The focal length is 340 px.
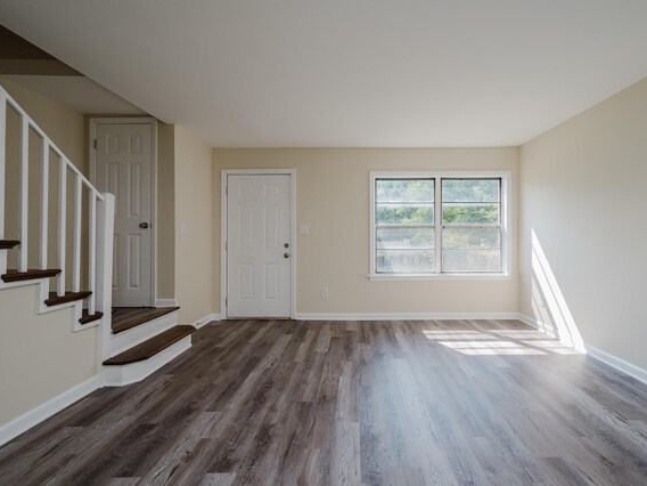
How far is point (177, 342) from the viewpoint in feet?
11.7

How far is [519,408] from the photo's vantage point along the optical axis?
2336 millimetres

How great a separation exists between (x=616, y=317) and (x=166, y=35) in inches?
173

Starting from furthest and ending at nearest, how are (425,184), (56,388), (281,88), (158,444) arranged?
(425,184)
(281,88)
(56,388)
(158,444)

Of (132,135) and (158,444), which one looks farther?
(132,135)

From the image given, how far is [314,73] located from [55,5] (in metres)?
1.68

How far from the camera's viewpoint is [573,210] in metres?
3.71

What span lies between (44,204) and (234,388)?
6.24 feet

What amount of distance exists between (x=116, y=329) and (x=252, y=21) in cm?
273

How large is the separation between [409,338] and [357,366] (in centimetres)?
115

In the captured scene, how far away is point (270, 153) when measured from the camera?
5.12 meters

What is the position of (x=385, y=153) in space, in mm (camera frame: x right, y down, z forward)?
(921, -1318, 5034)

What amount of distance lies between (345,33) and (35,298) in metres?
2.66

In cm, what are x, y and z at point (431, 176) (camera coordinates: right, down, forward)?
(159, -98, 500)

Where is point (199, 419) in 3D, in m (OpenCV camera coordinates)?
(-0.81, 1.15, 2.29)

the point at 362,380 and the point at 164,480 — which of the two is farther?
the point at 362,380

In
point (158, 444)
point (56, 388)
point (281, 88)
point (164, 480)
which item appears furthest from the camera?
point (281, 88)

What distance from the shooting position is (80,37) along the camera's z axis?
2.40 meters

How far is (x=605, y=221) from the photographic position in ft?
10.6

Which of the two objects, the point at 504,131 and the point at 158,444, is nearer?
the point at 158,444

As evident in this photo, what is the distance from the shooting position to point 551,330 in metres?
4.10

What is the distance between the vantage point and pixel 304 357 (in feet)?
11.3

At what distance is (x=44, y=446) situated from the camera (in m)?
2.03
